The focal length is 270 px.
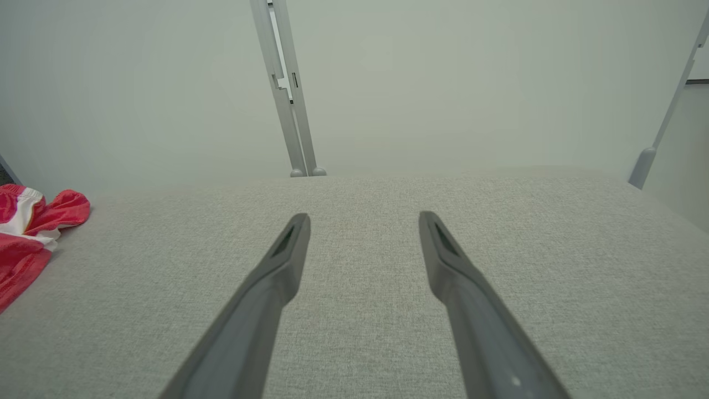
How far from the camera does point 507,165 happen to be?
2.558 feet

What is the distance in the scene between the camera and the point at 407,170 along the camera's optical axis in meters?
0.808

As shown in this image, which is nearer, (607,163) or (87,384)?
(87,384)

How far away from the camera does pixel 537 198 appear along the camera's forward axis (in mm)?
345

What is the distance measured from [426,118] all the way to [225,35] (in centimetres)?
54.3

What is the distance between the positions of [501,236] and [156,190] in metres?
0.555

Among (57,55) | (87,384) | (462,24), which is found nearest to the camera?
(87,384)

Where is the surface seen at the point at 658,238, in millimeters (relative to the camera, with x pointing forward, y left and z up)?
(268, -317, -40)

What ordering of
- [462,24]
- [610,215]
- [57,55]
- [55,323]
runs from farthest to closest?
[57,55] > [462,24] > [610,215] > [55,323]

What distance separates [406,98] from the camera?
27.69 inches

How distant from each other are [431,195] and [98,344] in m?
0.379

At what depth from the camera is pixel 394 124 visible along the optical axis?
0.741m

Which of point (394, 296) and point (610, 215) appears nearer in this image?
point (394, 296)

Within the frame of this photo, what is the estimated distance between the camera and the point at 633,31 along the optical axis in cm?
58.8

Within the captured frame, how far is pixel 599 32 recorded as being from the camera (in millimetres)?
597

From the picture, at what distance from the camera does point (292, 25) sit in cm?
63.3

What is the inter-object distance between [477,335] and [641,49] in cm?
93.4

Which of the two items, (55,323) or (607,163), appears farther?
(607,163)

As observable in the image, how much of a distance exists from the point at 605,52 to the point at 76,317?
1.048m

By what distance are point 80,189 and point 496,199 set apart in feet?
4.110

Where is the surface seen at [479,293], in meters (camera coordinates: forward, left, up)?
(0.071, -0.033, -0.025)

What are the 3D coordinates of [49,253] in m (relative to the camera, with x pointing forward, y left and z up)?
(0.333, 0.394, -0.069)

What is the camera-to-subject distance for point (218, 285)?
0.264 meters
